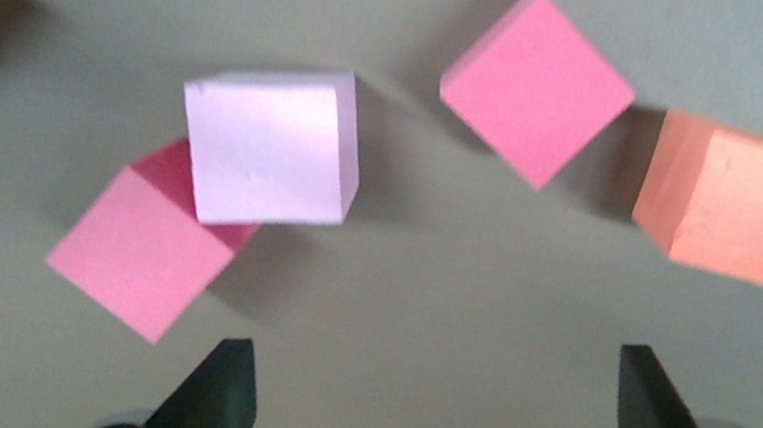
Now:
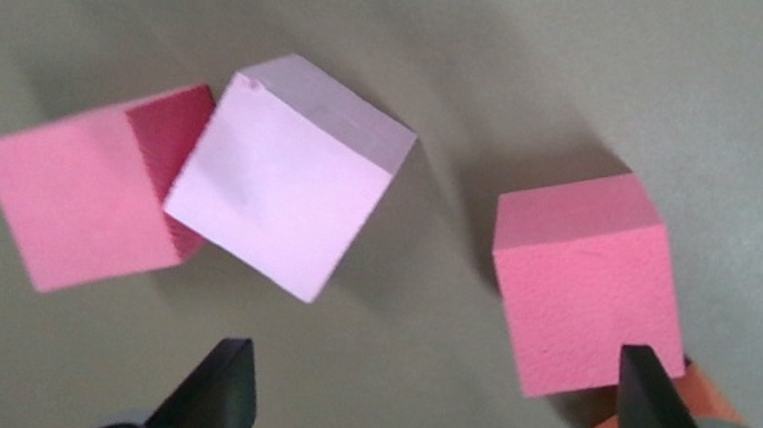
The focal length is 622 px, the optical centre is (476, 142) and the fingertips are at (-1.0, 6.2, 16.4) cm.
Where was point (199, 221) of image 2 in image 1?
[227, 210]
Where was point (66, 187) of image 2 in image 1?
[122, 250]
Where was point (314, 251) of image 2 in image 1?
[320, 180]
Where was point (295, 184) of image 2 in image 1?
[274, 138]
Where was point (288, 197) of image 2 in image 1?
[277, 152]
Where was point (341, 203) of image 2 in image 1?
[315, 131]
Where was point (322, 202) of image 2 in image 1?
[301, 139]
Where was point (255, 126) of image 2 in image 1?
[221, 116]
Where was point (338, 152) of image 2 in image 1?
[289, 99]
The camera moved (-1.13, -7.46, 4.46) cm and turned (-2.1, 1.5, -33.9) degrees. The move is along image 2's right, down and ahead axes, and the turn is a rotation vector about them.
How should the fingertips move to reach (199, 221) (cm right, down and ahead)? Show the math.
Match in image 1: (227, 210)
Lens distortion: small
Corrected for the turn = (227, 210) rotated by (2.1, -1.5, 33.9) degrees = (220, 32)
Parallax in y = 32 − 221 = -189 px
Pixels from centre = 32 − 142 = -110 px
Depth = (focal length × move down − pixels from centre × move ahead) ÷ parallax = (622 × (-7.46) − (-110) × 4.46) ÷ (-189) = (-4640.12 − (-490.6)) ÷ (-189) = -4149.52 ÷ (-189) = 22.0 cm
Right of the camera = (x − centre x) × depth ÷ focal length = (199 − 476) × 22.0 ÷ 622 = -9.8 cm
Down from the camera = (y − centre y) × depth ÷ focal length = (221 − 142) × 22.0 ÷ 622 = 2.8 cm
Offset = (right, down, depth) − fingertips = (-9.8, 2.8, 22.0) − (-1.0, 6.2, 16.4) = (-8.8, -3.4, 5.6) cm
Between the fingers? no
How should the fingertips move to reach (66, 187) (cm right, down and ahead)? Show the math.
Match in image 1: (122, 250)
Lens distortion: small
Corrected for the turn = (122, 250) rotated by (2.1, -1.5, 33.9) degrees = (107, 6)
Parallax in y = 6 − 187 = -181 px
Pixels from centre = 6 − 142 = -136 px
Depth = (focal length × move down − pixels from centre × move ahead) ÷ parallax = (622 × (-7.46) − (-136) × 4.46) ÷ (-181) = (-4640.12 − (-606.56)) ÷ (-181) = -4033.56 ÷ (-181) = 22.3 cm
Right of the camera ≈ -14.9 cm
Down from the camera ≈ 1.6 cm
Offset = (right, down, depth) − fingertips = (-14.9, 1.6, 22.3) − (-1.0, 6.2, 16.4) = (-13.9, -4.6, 5.9) cm
Between the fingers? no
